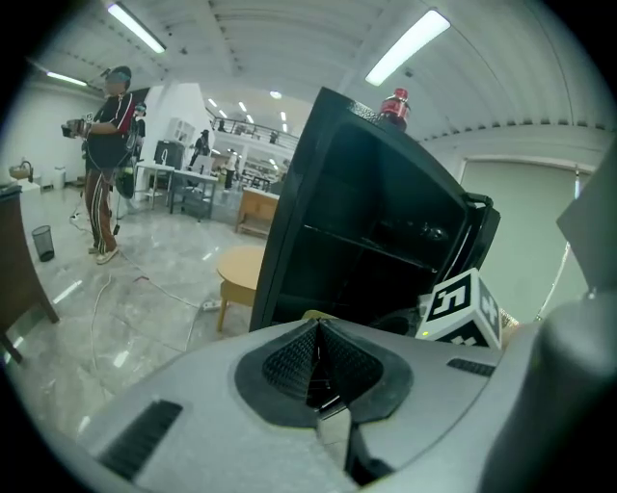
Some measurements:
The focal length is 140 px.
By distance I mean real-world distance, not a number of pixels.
**Question:** The point at 248,221 from the point at 176,269, distance?
**Answer:** Approximately 138.4 cm.

**Question:** Find out if the point at 265,261 is farther than 8.7 cm from the camera
(yes/no)
**Answer:** Yes.

**Question:** How far away does the point at 203,260 sit from the point where this was shot?
**Answer:** Approximately 136.1 cm.

**Question:** Length of the straight line joining the point at 417,250 and the point at 203,260?
**Answer:** Approximately 176.5 cm.

